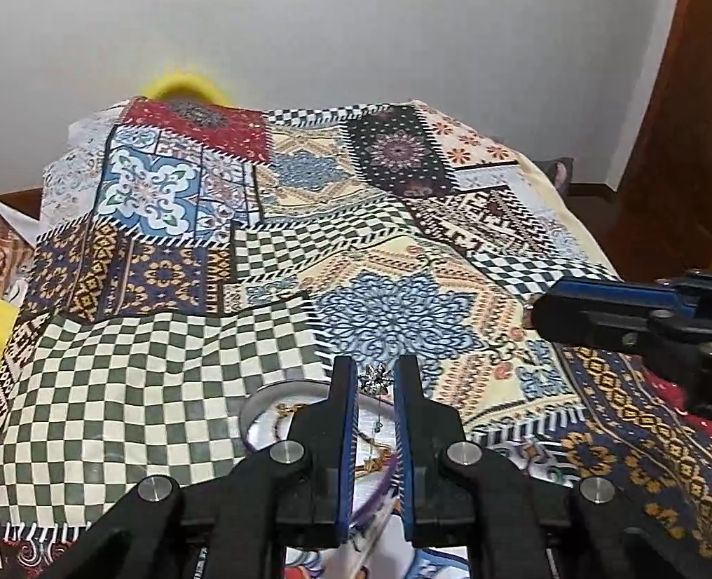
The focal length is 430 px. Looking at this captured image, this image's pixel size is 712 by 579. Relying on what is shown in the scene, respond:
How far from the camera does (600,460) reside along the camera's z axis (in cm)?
23.0

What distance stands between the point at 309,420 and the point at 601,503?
0.064 metres

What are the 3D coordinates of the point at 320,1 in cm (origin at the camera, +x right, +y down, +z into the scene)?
(-12.2, -88.8, 112.0)

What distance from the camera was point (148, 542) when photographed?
0.056m

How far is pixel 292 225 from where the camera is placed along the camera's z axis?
51.7 cm

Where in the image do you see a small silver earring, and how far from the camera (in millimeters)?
(376,374), 304 millimeters

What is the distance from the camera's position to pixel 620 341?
0.117 meters

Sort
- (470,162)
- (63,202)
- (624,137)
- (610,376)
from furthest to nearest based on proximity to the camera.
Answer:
(624,137) > (470,162) > (63,202) > (610,376)

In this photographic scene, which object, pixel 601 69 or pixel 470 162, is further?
pixel 601 69

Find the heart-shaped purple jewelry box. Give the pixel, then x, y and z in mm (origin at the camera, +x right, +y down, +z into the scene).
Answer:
[272,418], at (-52, 80, 257)

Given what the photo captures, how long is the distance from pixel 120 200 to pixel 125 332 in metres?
0.182

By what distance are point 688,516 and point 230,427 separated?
0.301 m

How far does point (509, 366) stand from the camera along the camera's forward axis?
28.5 centimetres

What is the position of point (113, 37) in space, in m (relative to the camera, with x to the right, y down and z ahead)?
(-0.750, -0.740, 0.984)

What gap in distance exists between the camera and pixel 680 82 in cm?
139.7

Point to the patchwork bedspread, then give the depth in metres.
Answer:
[167,371], 0.293 metres

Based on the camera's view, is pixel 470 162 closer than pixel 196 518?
No

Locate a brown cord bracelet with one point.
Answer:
(374, 458)

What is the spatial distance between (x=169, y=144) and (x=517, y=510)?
578mm

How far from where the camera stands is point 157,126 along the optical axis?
53.7 cm

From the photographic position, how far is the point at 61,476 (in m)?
0.211
